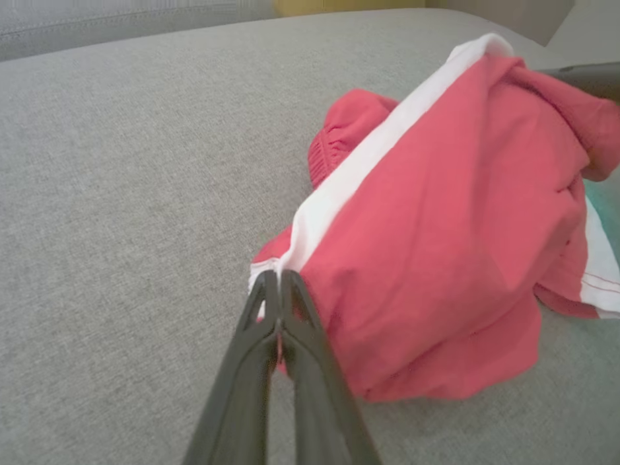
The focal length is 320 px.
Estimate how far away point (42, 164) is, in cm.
17.8
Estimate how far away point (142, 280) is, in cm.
14.8
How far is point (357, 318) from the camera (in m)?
0.094
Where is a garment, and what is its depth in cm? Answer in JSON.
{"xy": [446, 230], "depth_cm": 9.6}
